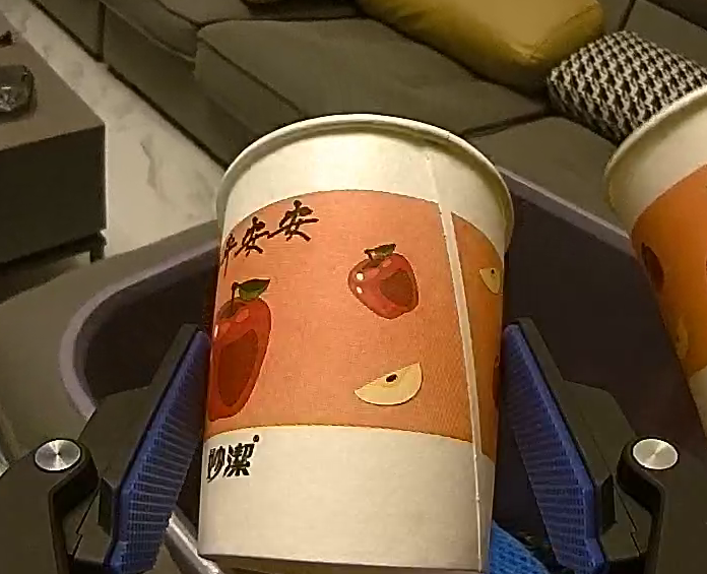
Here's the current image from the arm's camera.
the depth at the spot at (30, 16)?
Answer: About 81.6 inches
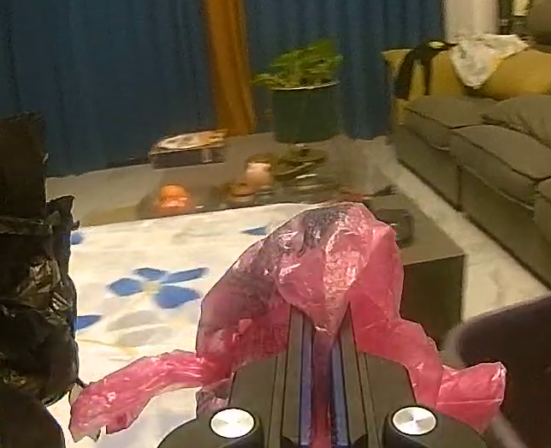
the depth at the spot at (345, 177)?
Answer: About 60.0 inches
